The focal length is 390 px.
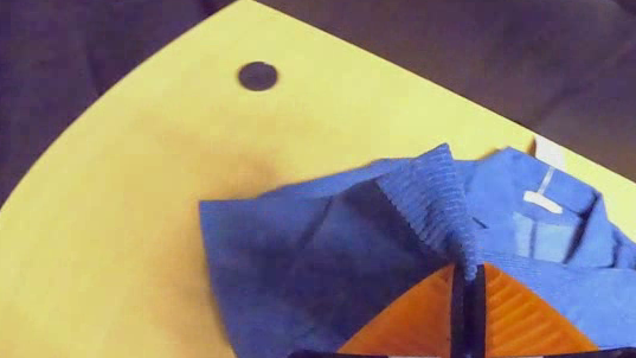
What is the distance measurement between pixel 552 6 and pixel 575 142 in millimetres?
246

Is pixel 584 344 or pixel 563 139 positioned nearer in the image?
pixel 584 344

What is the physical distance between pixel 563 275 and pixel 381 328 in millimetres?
328

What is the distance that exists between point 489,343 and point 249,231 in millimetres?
269

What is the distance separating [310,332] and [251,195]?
156 mm

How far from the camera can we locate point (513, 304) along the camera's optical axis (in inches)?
4.03

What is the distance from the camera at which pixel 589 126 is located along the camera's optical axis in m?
0.407

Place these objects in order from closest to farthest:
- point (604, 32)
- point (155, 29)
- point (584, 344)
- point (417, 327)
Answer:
1. point (584, 344)
2. point (417, 327)
3. point (604, 32)
4. point (155, 29)

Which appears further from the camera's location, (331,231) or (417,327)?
(331,231)

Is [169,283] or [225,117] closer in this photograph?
[169,283]

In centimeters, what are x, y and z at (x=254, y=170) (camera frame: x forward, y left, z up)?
(38.9, 6.7, 0.9)

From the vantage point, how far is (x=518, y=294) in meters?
0.107

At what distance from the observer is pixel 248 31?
0.502 meters

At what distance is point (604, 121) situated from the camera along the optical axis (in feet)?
1.271

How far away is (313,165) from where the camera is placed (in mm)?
406

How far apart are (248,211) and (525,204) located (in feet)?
0.988

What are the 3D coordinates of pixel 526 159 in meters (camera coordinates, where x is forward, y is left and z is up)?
(0.411, -0.253, 0.024)

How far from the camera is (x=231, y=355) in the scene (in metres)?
0.279

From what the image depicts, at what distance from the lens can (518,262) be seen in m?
0.340

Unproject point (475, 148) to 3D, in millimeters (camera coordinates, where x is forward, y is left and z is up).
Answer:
(443, -196, 42)

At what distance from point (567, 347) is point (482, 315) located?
3.0cm

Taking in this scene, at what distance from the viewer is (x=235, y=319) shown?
0.288m

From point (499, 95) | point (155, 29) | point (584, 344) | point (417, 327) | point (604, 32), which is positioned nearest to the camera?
point (584, 344)
